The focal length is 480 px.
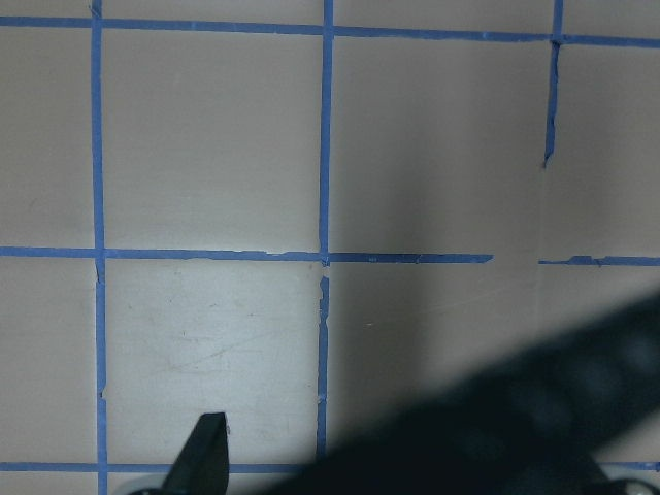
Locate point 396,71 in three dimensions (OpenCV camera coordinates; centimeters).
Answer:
(6.0, -18.0, 49.9)

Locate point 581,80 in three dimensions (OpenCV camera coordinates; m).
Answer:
(0.256, -0.174, 0.508)

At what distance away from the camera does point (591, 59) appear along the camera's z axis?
0.505 meters

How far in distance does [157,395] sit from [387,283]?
28.3 centimetres

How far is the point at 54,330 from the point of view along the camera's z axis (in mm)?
519

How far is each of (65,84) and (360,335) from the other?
0.402 m

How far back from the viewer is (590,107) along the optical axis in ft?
1.679

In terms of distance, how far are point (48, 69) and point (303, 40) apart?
0.258 m

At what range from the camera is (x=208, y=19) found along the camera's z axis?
483mm

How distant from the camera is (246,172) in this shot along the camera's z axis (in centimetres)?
50.6

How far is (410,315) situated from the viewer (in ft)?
1.753

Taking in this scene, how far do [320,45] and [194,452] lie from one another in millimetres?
444

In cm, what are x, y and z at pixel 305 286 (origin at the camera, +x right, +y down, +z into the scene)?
(-3.5, 4.3, 52.5)

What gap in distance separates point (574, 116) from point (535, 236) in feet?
0.439

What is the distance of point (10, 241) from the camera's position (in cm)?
50.5

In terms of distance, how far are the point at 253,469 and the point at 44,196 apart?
37.3 cm

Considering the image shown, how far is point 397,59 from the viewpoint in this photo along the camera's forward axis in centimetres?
49.7

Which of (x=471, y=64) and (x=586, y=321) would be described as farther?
(x=586, y=321)

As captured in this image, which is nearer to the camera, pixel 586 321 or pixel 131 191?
pixel 131 191

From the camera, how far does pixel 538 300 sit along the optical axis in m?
0.538
